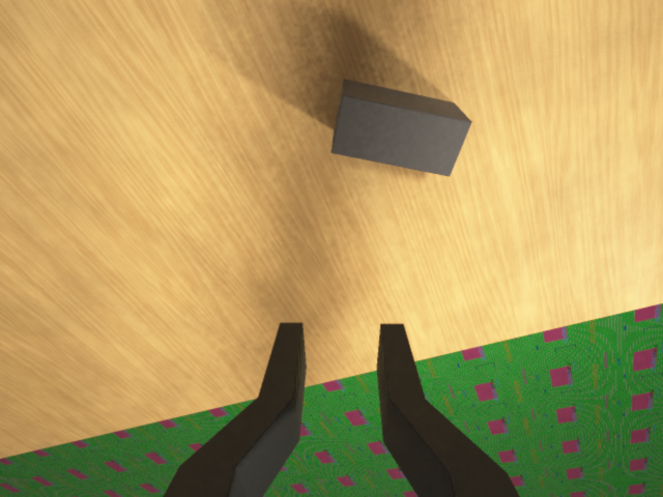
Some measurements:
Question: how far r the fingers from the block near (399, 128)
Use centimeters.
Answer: Approximately 13.8 cm.

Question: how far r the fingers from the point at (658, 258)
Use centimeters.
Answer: Approximately 32.5 cm.

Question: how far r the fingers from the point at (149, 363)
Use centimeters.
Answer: Approximately 37.2 cm.

